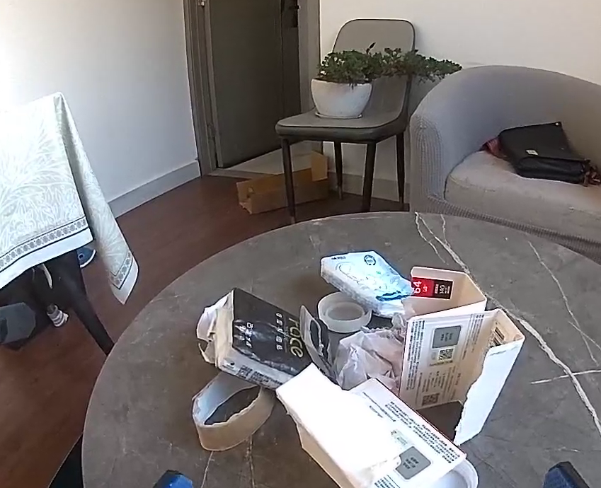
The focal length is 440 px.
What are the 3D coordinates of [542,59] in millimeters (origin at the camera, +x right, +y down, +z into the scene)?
(841, -741, 1340)

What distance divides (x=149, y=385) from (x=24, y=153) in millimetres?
586

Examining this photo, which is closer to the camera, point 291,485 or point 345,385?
point 291,485

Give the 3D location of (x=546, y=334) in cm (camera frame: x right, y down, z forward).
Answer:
(18.7, 6.3, 28.9)

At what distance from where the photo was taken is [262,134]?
2.883 metres

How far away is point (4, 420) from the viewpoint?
3.090 ft

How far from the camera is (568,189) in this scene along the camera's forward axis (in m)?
1.038

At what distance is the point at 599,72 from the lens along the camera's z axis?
122.6 centimetres

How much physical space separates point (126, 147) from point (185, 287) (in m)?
2.058

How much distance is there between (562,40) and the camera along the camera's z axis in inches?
49.82

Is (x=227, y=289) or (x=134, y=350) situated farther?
(x=227, y=289)

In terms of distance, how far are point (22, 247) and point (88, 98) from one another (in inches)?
61.62

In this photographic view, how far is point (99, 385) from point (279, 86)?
9.328ft

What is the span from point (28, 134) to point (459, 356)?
753mm

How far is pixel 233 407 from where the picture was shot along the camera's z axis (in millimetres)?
255

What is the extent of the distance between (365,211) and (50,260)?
104.3cm

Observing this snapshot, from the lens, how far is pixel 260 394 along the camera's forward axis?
0.787ft

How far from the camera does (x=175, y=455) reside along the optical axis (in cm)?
22.5

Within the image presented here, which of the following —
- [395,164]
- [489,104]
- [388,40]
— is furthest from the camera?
[395,164]

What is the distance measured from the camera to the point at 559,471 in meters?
0.084

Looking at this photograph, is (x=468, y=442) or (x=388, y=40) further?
(x=388, y=40)

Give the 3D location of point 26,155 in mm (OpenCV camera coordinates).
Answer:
(-477, -180, 643)

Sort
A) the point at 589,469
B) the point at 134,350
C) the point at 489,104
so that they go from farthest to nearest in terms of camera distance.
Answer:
the point at 489,104, the point at 134,350, the point at 589,469
